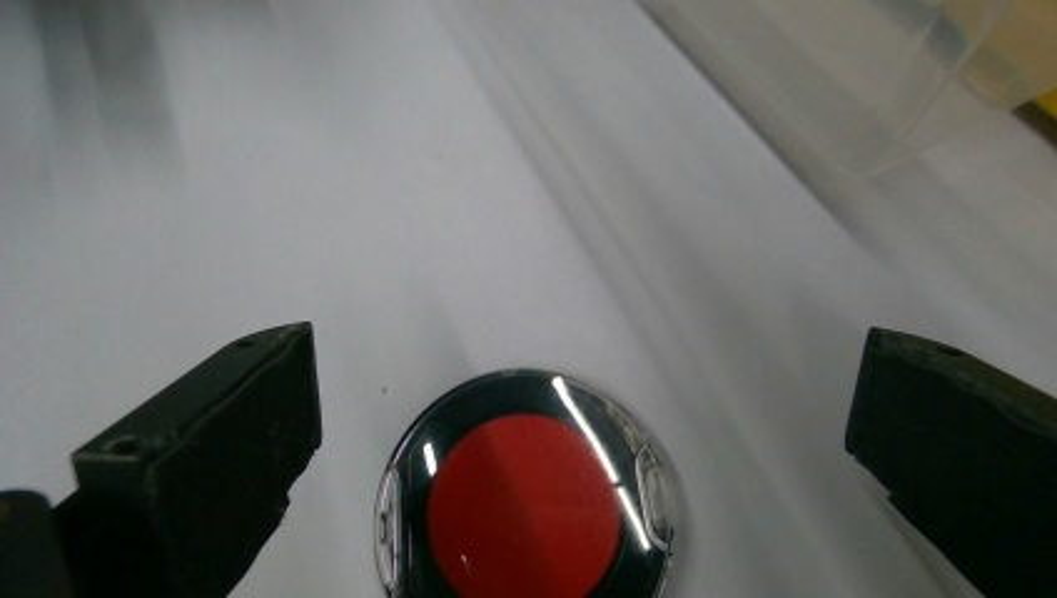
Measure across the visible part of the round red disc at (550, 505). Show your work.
True span ≈ 3.9 cm
Endpoints: (430, 505), (616, 505)
Span in the image = 616 - 430 = 186 px
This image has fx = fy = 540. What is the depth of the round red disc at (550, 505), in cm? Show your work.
Depth = focal length * true span / span in the image = 540 * 3.9 / 186 = 11.3 cm
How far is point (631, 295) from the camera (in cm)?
13.9
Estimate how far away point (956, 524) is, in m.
0.071
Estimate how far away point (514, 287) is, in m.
0.143
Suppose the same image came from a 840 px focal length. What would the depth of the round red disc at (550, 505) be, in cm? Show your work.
Depth = focal length * true span / span in the image = 840 * 3.9 / 186 = 17.6 cm
